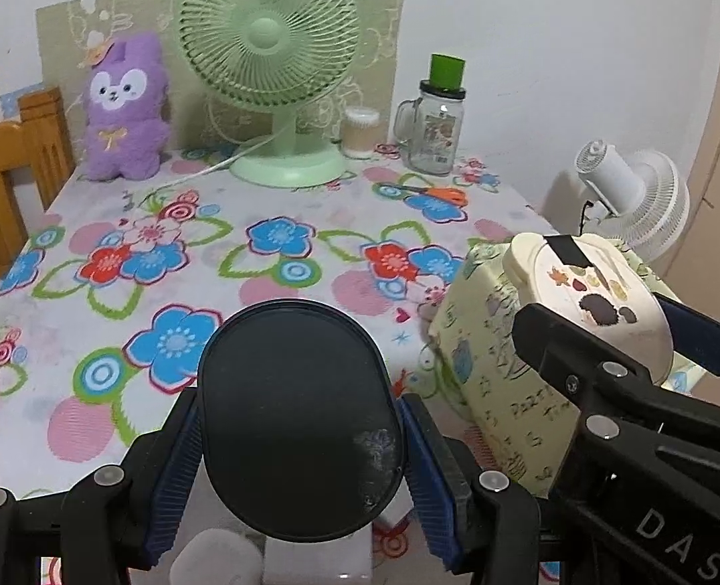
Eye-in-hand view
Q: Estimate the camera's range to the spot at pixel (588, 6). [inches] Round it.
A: 24
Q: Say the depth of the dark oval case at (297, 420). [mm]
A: 109
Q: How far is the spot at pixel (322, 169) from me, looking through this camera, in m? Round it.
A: 0.55
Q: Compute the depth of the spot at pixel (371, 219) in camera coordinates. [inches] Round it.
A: 19
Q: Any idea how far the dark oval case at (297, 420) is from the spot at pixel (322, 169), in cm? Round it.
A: 49
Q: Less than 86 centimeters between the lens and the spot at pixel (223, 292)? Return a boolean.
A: True
